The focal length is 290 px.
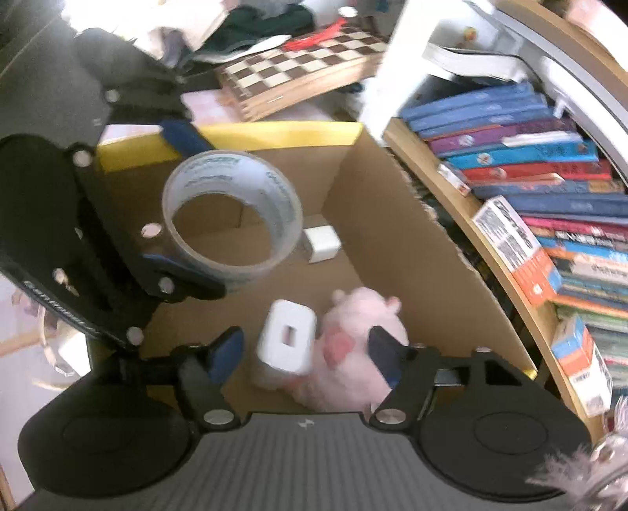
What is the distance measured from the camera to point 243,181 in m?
0.19

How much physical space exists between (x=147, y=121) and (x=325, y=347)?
16.3 centimetres

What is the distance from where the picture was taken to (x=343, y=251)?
11.54 inches

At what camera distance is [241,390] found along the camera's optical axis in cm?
20.3

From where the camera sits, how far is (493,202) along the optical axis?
305mm

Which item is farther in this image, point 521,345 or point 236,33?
point 236,33

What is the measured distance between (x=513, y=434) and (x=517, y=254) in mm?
329

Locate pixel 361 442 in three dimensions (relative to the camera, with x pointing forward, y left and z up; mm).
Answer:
(48, -11, -35)

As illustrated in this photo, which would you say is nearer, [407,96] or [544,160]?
[544,160]

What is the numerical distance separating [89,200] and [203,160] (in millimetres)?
91

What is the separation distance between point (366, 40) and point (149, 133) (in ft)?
1.39

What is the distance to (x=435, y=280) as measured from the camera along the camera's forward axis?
0.20m

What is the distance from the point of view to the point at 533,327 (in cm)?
27.2

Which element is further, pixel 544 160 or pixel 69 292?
pixel 544 160

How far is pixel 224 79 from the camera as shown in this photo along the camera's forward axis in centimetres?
38.9

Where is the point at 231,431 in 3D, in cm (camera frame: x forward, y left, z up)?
(5.2, 1.5, -3.4)

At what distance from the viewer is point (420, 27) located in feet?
0.85

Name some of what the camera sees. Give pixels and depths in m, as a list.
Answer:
- pink plush toy (353, 354): 0.156 m
- white charger block (289, 344): 0.161 m
- smaller white cube (322, 244): 0.264 m
